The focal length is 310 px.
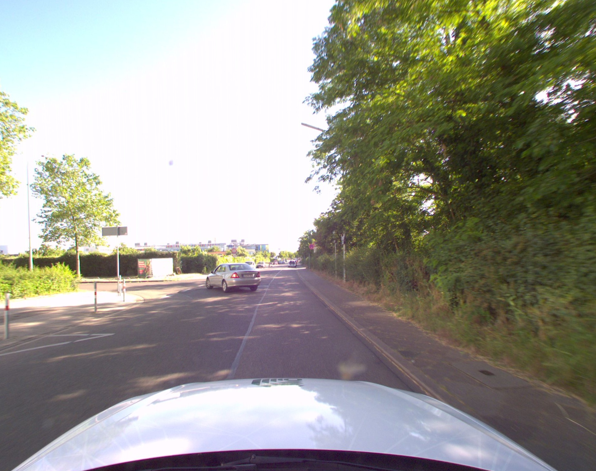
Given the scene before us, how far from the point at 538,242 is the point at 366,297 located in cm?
703

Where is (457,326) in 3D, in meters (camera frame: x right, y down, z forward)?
(2.70, 1.55, 5.44)

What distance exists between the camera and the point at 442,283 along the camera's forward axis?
6.40m

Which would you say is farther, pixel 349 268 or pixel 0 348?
pixel 349 268

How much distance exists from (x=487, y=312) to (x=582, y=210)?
91.1 inches

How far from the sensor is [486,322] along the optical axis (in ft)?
17.6

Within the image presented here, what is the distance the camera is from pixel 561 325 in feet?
13.7

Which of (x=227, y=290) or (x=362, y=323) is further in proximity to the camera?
(x=227, y=290)

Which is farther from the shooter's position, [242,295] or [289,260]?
[289,260]

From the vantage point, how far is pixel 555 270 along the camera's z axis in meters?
4.30

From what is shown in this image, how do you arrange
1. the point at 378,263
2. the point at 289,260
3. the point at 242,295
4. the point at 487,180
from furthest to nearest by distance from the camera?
the point at 289,260, the point at 242,295, the point at 378,263, the point at 487,180

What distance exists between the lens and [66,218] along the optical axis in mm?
25659

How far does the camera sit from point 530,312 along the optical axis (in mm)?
4686

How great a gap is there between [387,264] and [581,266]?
736cm

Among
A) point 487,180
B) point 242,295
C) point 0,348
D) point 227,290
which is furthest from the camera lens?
point 227,290

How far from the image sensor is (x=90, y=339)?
226 inches

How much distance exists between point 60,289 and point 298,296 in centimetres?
1318

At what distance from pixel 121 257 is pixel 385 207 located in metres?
32.4

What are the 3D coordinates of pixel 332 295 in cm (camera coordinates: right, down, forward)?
(128, 233, 1205)

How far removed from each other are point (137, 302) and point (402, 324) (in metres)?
9.97

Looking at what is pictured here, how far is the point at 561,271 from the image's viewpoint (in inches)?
165

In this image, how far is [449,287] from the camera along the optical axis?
6949mm

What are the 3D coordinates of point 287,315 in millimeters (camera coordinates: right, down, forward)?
(-293, 2103, 8084)
